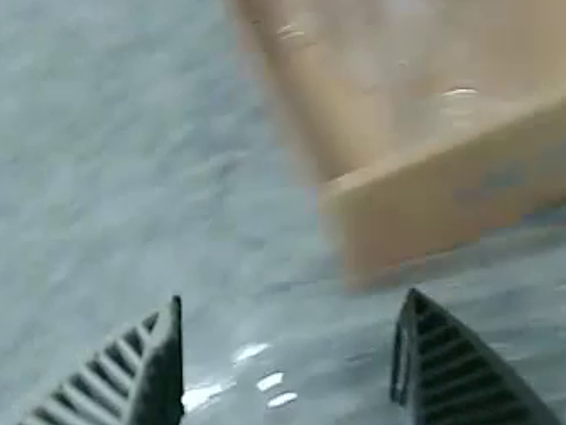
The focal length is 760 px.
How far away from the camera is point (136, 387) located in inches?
4.11

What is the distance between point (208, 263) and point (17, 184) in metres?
0.099

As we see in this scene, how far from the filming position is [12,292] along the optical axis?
10.74 inches

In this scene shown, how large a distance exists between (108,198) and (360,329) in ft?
0.383

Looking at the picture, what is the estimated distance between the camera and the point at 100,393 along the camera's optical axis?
4.04 inches

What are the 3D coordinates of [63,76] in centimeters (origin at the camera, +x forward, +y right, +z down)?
(33.4, -9.7, -6.0)

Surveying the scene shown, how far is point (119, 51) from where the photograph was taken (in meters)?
0.334

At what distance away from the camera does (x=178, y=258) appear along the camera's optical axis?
0.841 ft

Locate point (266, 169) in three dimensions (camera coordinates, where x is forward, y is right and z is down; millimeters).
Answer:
(270, -6, -15)

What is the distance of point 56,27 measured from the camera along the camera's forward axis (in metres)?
0.356

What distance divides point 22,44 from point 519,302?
26.0cm

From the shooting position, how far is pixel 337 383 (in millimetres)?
208

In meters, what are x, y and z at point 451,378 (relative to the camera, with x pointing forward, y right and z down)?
(0.108, 0.024, 0.023)

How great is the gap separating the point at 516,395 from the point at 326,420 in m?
0.108

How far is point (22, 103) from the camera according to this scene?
0.330 m

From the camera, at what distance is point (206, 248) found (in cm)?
25.5
